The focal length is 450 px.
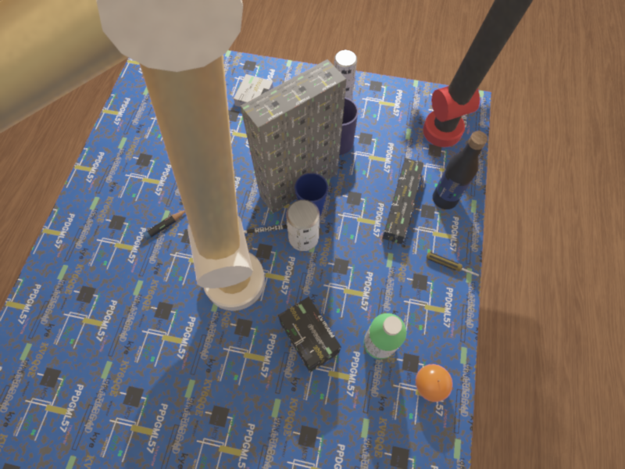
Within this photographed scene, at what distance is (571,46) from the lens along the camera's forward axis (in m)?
2.281

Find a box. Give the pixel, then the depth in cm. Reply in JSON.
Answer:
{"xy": [403, 201], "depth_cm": 98.6}

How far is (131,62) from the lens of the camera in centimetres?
120.3

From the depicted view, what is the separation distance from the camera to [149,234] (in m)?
0.978

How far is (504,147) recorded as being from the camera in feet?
6.649

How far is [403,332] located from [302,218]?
0.287 meters

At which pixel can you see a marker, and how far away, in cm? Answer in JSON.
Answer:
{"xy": [162, 225], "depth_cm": 98.6}

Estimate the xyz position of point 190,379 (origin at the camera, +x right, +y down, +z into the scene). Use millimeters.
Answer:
(-238, 283, 869)

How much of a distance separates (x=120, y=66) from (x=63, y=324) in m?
1.722

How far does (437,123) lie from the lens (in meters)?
1.060

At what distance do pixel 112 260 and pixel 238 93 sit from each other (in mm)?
508

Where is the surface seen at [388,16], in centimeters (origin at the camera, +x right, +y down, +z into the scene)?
(40.5, -115.6, 236.7)

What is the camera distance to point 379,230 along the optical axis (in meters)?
1.001

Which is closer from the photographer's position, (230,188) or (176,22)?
(176,22)

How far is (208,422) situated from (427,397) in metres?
0.411

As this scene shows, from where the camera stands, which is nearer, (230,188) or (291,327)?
(230,188)

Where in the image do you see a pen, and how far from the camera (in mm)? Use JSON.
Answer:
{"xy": [266, 229], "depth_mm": 992}

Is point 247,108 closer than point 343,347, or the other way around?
point 247,108

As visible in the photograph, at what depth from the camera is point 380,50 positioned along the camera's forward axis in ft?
7.442

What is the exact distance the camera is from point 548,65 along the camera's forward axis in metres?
2.229
